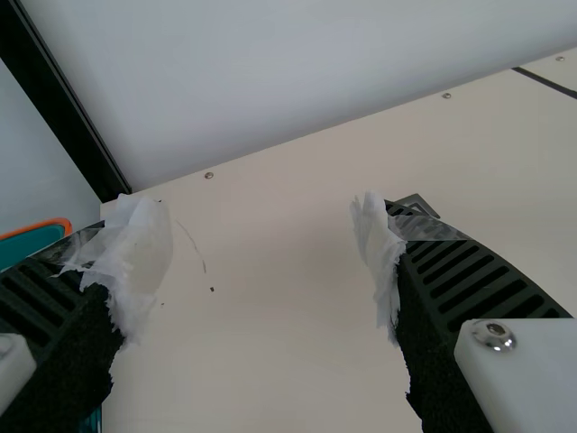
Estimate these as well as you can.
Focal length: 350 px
Query: Distance of point (554, 44) from the lens?
a: 319mm
b: 694mm
Result: b
Query: Which of point (203, 258) and point (378, 155) is the camera farther from?
a: point (203, 258)
b: point (378, 155)
Result: b
Query: I need the actual distance from point (554, 44) to point (106, 98), not the on-screen one.
a: 1161mm
b: 590mm
c: 828mm
d: 1629mm
Result: c
Query: Which is nearer to the camera, would you say: point (530, 194) or point (81, 300)?
a: point (81, 300)
b: point (530, 194)
Result: a
Query: Point (345, 92) and point (81, 300): distance?
a: 594mm
b: 403mm
Result: a
Query: Which sits further from the lens, point (345, 92) or point (106, 98)?
a: point (345, 92)
b: point (106, 98)
Result: a
